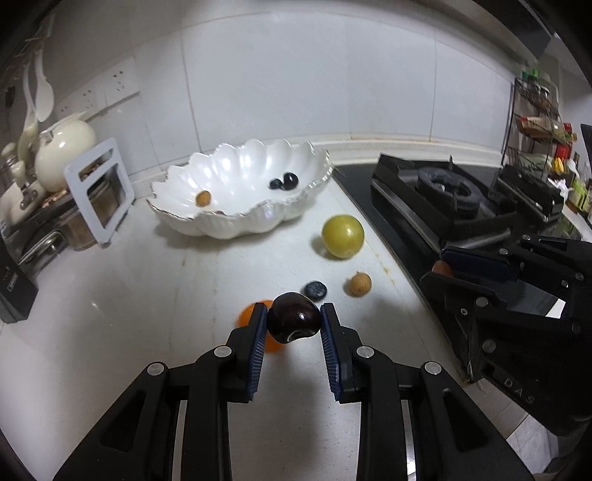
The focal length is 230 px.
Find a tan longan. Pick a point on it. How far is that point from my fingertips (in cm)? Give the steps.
Where the fingertips would meet: at (292, 310), depth ≈ 13.1 cm
Tan longan: at (360, 284), depth ≈ 20.7 cm
Forward = object depth − fingertip depth = 20.7 − 13.1 = 7.6 cm
Right of the fingertips ≈ 6.3 cm
Down from the fingertips ≈ -0.3 cm
Distance = √(forward² + right² + down²) = √(7.6² + 6.3² + (-0.3)²) = 9.9 cm
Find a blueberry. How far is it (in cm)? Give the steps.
Location: (315, 289)
Edges: (306, 284), (324, 297)
Apparent size = √((324 − 306)² + (297 − 284)²) = 22 px
Physical size ≈ 2.2 cm
Depth = focal length × physical size / apparent size = 230 × 2.2 / 22 = 23.0 cm
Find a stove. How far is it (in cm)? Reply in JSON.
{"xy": [444, 192], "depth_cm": 26.7}
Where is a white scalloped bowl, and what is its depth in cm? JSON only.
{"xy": [237, 222], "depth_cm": 23.5}
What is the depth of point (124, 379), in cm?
15.0
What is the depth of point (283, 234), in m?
0.298
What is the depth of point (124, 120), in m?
0.328
